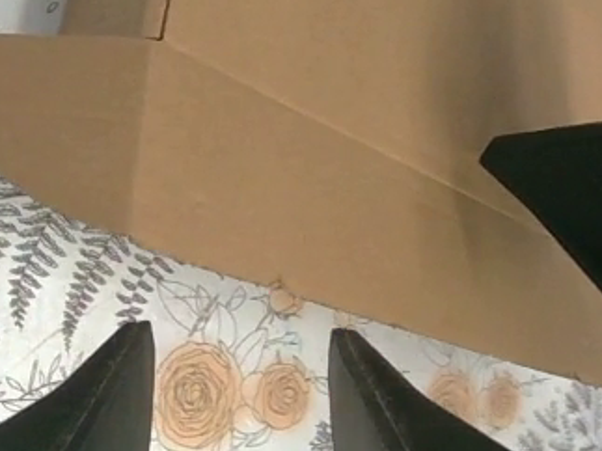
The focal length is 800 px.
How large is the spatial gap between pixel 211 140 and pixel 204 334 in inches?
3.79

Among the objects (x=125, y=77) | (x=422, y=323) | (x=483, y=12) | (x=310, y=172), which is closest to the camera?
(x=125, y=77)

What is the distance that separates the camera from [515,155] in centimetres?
29.0

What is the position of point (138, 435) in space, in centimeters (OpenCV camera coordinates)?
(-2.6, 3.3, 12.5)

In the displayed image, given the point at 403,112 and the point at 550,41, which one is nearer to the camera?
the point at 403,112

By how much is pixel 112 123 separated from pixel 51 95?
1.8 cm

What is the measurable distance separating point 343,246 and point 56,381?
0.102 metres

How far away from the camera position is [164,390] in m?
0.280

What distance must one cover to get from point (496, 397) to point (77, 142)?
0.280 meters

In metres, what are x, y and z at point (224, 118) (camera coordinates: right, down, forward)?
(-0.022, -0.030, 0.225)

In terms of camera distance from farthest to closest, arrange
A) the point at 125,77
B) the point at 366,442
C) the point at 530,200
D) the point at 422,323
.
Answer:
the point at 530,200
the point at 422,323
the point at 125,77
the point at 366,442

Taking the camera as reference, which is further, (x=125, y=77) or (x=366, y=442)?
(x=125, y=77)

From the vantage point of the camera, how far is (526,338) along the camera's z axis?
30.9 centimetres

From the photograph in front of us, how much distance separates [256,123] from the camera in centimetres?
23.3

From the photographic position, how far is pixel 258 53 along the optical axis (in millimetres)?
237

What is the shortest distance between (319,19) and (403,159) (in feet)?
0.181

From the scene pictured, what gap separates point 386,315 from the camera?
0.257 meters

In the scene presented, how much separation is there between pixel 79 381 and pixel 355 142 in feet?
0.536

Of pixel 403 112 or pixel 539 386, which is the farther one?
pixel 539 386

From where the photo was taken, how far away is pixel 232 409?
29.9 centimetres

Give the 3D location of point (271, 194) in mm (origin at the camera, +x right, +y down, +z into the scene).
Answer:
(-9, -9, 233)

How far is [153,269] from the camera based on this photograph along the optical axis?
0.281 meters

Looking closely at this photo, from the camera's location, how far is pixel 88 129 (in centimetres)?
20.2
